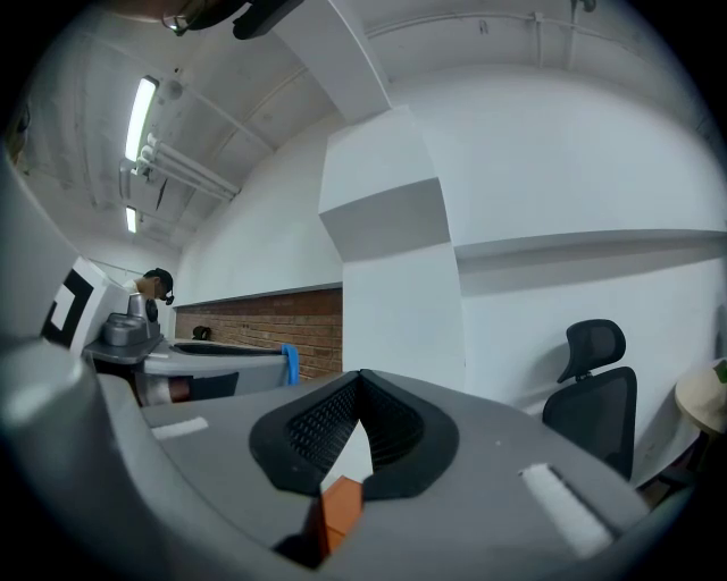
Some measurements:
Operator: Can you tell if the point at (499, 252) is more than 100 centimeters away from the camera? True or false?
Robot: False
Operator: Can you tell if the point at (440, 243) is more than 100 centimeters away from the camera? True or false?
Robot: False
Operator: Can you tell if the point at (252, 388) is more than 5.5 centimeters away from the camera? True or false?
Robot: True
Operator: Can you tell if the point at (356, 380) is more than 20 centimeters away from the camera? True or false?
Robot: False
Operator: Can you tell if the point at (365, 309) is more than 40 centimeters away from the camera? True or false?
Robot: True
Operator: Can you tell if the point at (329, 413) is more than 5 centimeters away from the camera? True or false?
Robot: True
